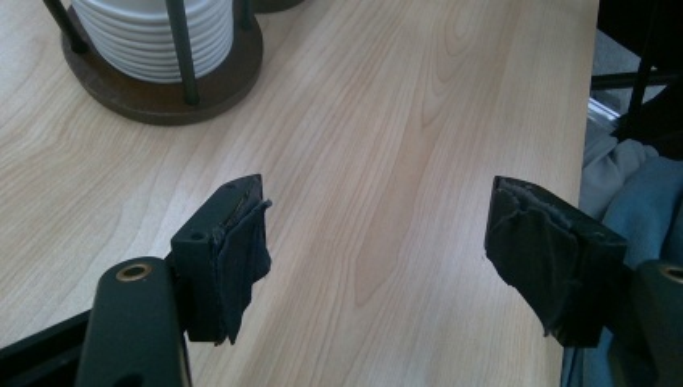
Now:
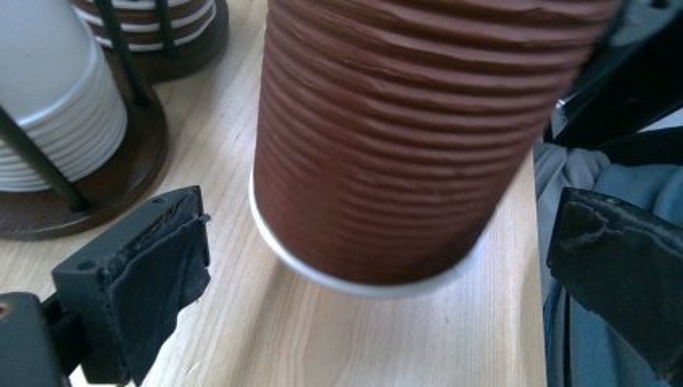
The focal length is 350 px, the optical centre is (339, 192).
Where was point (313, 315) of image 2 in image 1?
[368, 228]
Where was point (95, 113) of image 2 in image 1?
[219, 22]
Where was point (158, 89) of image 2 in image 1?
[258, 18]
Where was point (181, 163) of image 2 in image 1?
[270, 84]
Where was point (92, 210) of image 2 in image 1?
[201, 106]
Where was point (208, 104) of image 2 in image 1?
[296, 38]
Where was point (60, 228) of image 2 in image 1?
[175, 116]
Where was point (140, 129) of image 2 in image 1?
[242, 48]
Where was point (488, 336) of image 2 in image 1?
hidden
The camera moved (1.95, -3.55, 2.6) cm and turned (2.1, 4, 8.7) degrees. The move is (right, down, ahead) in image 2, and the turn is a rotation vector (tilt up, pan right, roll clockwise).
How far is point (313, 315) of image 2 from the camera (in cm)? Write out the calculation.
Same point in image 1: (368, 228)
Lens distortion: small
With the camera's turn undone = (368, 228) rotated by (-2.1, -4, -8.7) degrees = (350, 238)
Parallax in y = 238 - 315 = -77 px
Pixels from centre = 238 - 192 = 46 px
Depth = (focal length * move down - pixels from centre * move ahead) / parallax = (350 * (-3.55) - 46 * 2.6) / (-77) = (-1242.5 - 119.6) / (-77) = -1362.1 / (-77) = 17.7 cm
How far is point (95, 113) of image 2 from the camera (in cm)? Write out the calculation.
Same point in image 1: (219, 22)
Lens distortion: small
With the camera's turn undone = (219, 22) rotated by (-2.1, -4, -8.7) degrees = (169, 55)
Parallax in x = 169 - 95 = 74 px
Pixels from centre = 169 - 339 = -170 px
Depth = (focal length * move right - pixels from centre * move ahead) / parallax = (350 * 1.95 - (-170) * 2.6) / 74 = (682.5 - (-442)) / 74 = 1124.5 / 74 = 15.2 cm
